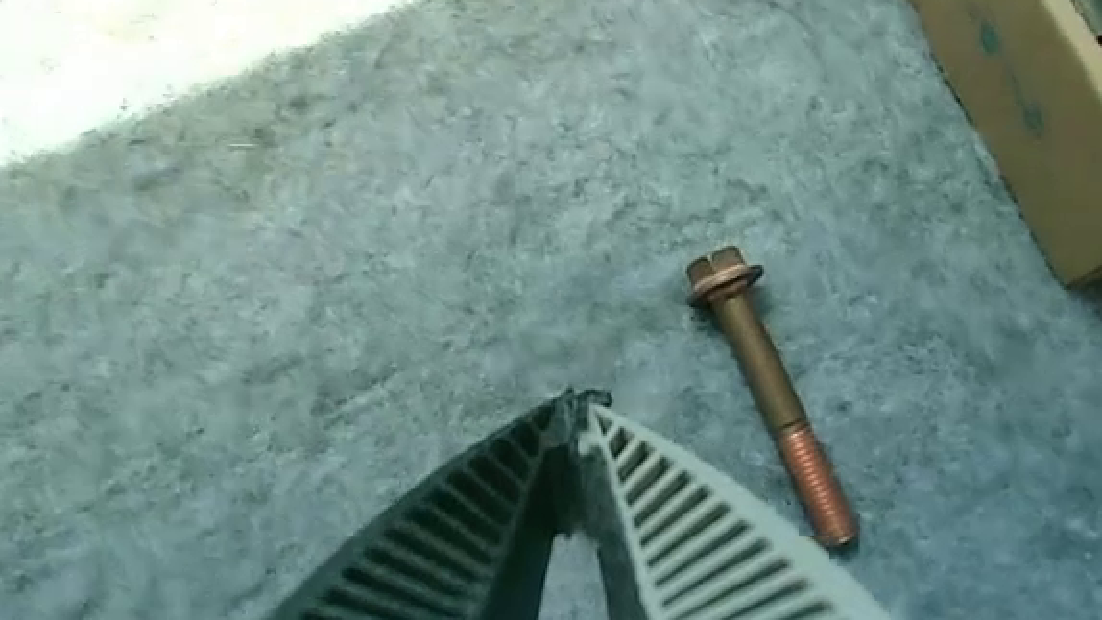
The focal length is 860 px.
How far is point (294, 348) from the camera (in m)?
0.22
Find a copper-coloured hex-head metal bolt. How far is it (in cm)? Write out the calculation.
Location: (722, 279)
Opposite edges: (711, 255), (853, 540)
Size in the image = √((853 - 711)² + (540 - 255)²) = 318 px
Real size ≈ 7.4 cm
Depth = focal length · real size / size in the image = 860 · 7.4 / 318 = 20.0 cm
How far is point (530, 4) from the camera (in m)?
0.25
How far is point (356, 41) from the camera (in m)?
0.25
